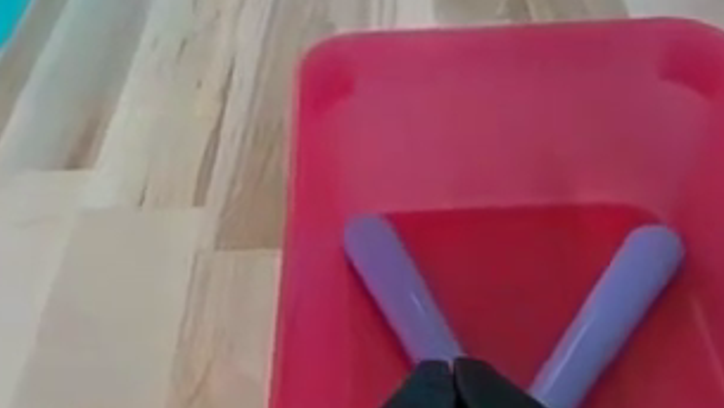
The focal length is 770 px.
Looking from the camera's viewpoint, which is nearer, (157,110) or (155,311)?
(155,311)

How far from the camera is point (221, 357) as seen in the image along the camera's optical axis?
0.235 meters

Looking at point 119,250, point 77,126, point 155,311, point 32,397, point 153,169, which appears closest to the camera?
point 32,397

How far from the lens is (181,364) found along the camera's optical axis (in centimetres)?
23.4

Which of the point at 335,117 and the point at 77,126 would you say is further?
the point at 77,126

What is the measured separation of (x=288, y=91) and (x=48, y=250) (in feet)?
0.381

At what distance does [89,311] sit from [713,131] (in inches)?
8.01

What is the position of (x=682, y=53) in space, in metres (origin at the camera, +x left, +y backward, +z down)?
(-0.096, -0.231, -0.045)

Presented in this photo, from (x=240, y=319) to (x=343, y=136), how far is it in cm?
6.6

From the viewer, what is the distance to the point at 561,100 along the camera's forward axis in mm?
245

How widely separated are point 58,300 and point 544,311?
6.23 inches

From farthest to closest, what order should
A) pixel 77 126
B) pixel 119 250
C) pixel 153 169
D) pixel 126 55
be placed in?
pixel 126 55 > pixel 77 126 > pixel 153 169 > pixel 119 250

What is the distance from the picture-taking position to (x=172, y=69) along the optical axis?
1.133 ft

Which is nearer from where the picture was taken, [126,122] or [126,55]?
[126,122]

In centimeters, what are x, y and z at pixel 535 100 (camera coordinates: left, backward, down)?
(-5.5, -24.5, -3.2)

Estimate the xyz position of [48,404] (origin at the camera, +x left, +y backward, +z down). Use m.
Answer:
(0.093, -0.227, 0.060)

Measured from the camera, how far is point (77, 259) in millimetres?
268

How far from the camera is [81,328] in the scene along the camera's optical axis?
0.808 feet

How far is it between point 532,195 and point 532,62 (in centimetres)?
5.0

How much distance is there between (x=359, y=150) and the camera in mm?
250

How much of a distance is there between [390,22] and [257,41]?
6.1cm

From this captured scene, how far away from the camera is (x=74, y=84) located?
1.123ft

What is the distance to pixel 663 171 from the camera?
25.1cm
